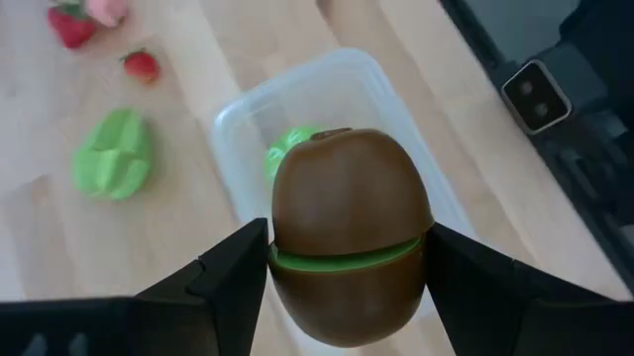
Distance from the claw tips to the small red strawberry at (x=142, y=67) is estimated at 263 millimetres.
